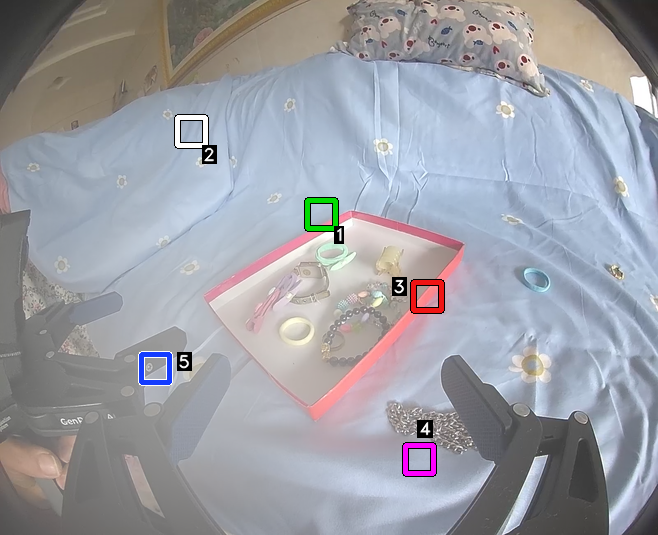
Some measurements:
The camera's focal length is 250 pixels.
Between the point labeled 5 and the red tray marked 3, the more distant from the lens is the red tray marked 3.
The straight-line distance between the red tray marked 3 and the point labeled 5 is 24.9 cm.
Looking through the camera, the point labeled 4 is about 13.7 cm away.
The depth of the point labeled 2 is 69.4 cm.
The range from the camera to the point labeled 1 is 55.1 cm.
